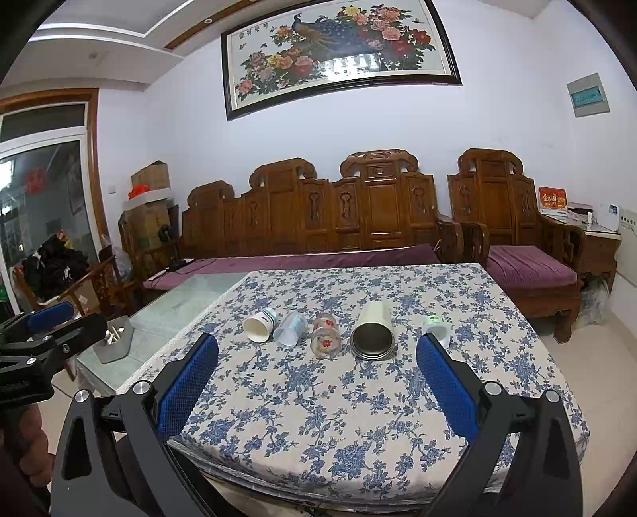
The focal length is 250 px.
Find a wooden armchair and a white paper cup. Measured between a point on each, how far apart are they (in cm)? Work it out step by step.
Wooden armchair: pixel (520, 252), depth ≈ 107.5 cm
White paper cup: pixel (257, 327), depth ≈ 58.1 cm
Gap across the image ≈ 136.9 cm
Depth gap = 107.5 − 58.1 = 49.4 cm
Straight-line distance = √(gap across the image² + depth gap²) = √(136.9² + 49.4²) = 145.5 cm
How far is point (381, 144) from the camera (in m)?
1.46
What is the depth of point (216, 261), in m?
1.82
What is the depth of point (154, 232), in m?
1.82
